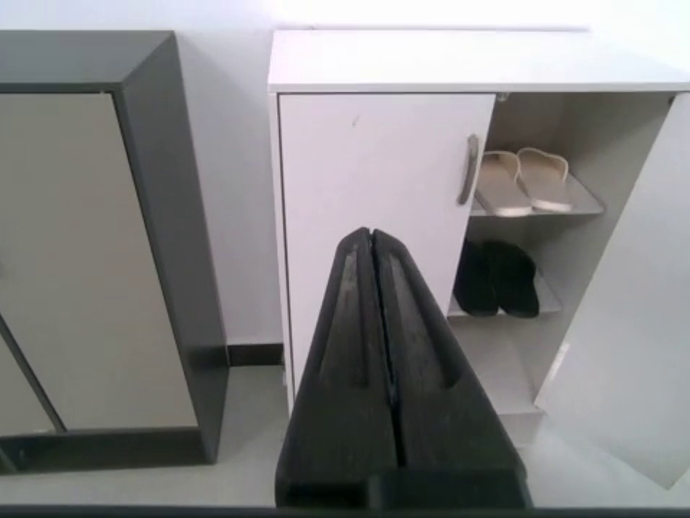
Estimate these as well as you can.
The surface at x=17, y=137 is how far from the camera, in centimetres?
It's 52.3 centimetres away.
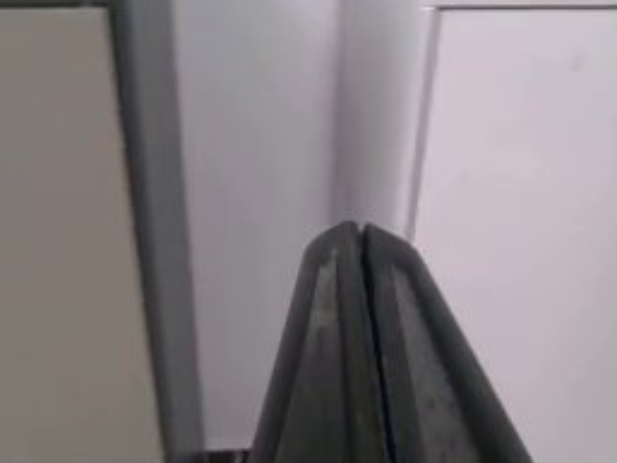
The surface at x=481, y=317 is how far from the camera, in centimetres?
It's 58.0 centimetres away.
